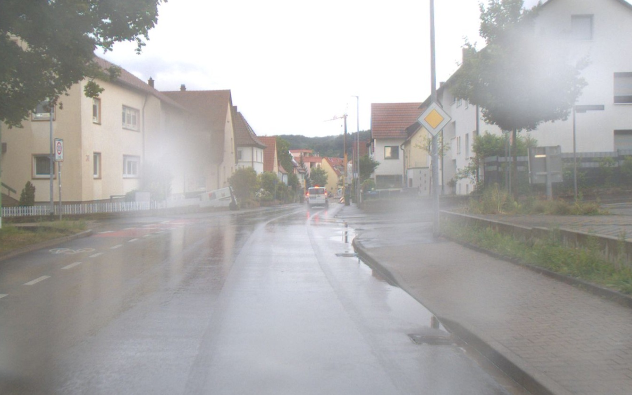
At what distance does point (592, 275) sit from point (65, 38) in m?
9.57

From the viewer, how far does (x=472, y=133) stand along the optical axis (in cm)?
4119

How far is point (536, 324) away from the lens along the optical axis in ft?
25.9

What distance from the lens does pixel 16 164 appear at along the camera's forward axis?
124 ft

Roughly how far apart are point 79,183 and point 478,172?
787 inches

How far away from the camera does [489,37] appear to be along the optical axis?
2051 centimetres

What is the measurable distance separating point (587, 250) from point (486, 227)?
5.19 m

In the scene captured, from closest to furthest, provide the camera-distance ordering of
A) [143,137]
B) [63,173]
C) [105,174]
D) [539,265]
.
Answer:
[539,265] → [63,173] → [105,174] → [143,137]

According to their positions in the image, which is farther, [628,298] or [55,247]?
[55,247]

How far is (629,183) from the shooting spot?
3291 cm

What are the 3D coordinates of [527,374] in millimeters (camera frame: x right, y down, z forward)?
(1682, 1345, 6207)

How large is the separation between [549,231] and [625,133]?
2792 centimetres

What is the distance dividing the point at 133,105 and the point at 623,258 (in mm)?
40031

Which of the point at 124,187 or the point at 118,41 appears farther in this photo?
the point at 124,187

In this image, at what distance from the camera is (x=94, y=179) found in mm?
39223

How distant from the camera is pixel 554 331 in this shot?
7456 millimetres

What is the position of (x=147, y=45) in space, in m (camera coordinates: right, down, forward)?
(-4.24, -3.65, 18.84)

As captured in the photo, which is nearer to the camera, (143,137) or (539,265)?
(539,265)

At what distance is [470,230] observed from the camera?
16.3 metres

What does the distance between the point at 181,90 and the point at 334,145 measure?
5841 centimetres

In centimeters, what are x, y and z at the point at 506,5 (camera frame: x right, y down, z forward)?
(525, -505, 2122)

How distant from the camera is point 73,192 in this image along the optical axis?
37.7m

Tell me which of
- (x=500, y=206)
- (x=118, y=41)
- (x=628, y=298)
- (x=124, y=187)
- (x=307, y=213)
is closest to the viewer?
(x=628, y=298)
